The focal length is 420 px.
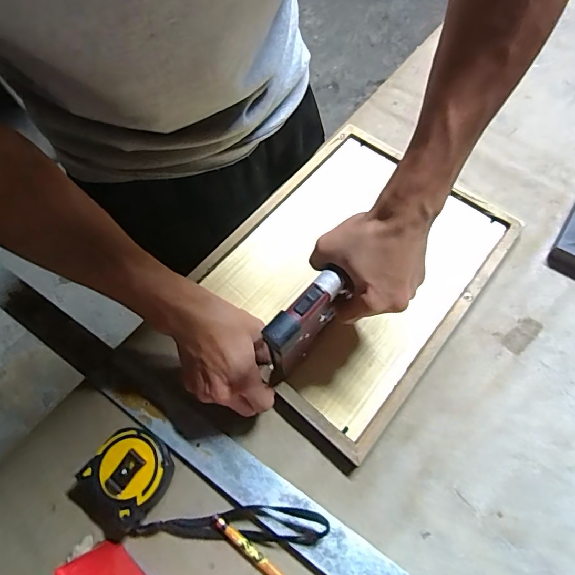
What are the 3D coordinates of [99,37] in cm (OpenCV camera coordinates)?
(-10.9, -14.4, 22.6)

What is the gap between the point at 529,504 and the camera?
39.7cm

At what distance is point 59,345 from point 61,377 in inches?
32.27

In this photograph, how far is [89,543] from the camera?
382mm

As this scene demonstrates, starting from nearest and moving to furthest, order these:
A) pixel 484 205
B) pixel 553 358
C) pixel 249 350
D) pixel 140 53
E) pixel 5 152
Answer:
1. pixel 140 53
2. pixel 5 152
3. pixel 249 350
4. pixel 553 358
5. pixel 484 205

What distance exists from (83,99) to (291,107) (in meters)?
0.23

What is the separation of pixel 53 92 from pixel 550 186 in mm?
567

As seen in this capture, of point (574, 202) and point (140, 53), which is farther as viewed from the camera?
point (574, 202)

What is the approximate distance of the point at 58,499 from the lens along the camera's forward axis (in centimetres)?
40.0

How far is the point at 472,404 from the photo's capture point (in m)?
0.43

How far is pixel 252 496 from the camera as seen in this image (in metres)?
0.39

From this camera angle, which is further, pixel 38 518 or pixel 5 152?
pixel 38 518

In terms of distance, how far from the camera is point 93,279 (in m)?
0.34

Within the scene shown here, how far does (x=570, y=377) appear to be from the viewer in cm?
44.2

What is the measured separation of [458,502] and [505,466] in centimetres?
5.6

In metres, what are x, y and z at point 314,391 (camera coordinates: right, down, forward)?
(0.026, 0.101, 0.428)

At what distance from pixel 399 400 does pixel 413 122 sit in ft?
1.34

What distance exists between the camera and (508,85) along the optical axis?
27.1 cm

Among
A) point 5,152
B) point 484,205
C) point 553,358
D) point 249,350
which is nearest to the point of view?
point 5,152

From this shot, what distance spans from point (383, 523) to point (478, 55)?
383 mm

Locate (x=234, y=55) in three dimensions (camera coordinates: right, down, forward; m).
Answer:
(-0.039, -0.172, 0.295)

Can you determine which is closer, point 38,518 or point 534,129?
point 38,518

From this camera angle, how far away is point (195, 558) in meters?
0.38
